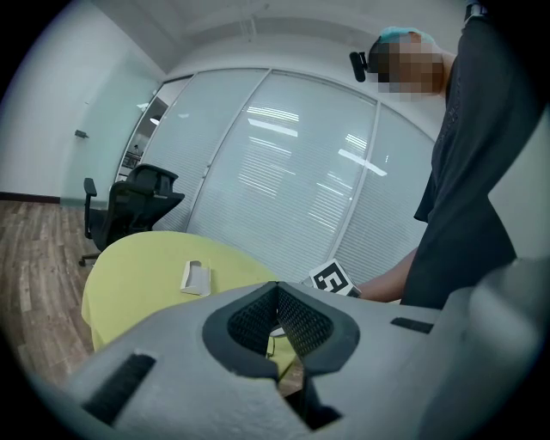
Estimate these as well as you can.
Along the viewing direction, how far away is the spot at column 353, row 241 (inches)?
30.6 inches
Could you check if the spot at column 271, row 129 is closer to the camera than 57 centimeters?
nope
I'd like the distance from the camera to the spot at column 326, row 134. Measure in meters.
0.822 meters
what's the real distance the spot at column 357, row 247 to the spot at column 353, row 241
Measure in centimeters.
5.0 centimeters
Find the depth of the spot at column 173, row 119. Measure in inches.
40.9 inches
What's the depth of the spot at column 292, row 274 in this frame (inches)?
32.7 inches
